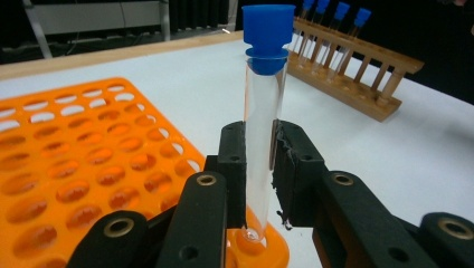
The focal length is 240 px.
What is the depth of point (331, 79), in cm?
40.7
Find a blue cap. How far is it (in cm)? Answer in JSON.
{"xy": [365, 13], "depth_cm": 33.4}
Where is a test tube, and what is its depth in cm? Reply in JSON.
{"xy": [267, 18], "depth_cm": 6.7}
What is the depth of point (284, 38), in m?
0.071
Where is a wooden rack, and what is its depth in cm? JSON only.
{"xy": [372, 101], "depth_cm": 36.9}
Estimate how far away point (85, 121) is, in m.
0.201
